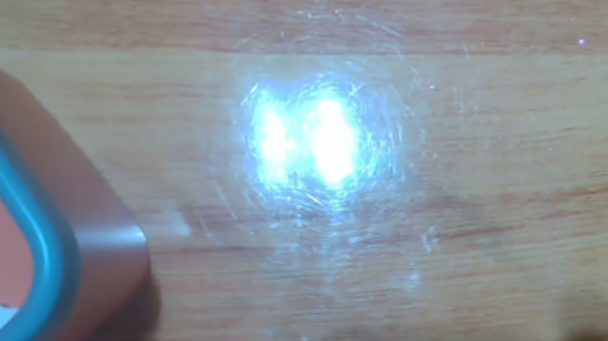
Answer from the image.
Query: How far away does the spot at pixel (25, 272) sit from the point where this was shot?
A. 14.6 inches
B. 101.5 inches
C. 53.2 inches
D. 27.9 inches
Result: A. 14.6 inches
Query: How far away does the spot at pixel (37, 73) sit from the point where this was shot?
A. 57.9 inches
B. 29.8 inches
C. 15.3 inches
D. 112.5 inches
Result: C. 15.3 inches
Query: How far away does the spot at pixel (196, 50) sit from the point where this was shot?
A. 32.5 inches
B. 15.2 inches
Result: B. 15.2 inches
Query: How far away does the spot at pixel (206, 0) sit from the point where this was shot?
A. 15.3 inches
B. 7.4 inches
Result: A. 15.3 inches
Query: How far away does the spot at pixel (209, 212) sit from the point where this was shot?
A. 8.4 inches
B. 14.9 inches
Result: B. 14.9 inches
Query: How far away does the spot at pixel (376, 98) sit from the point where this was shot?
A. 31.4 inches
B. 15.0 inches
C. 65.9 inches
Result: B. 15.0 inches
